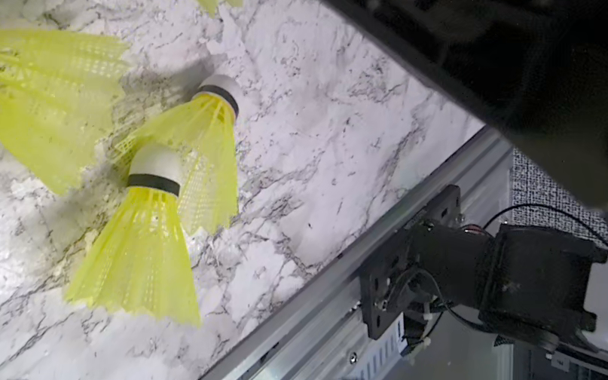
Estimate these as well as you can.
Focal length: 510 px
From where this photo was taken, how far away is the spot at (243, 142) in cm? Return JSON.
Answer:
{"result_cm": 31.9}
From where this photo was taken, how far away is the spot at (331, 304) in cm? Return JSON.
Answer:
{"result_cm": 43.8}
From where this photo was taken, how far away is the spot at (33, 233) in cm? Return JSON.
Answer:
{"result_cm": 20.7}
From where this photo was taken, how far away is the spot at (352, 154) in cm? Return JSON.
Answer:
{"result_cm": 43.3}
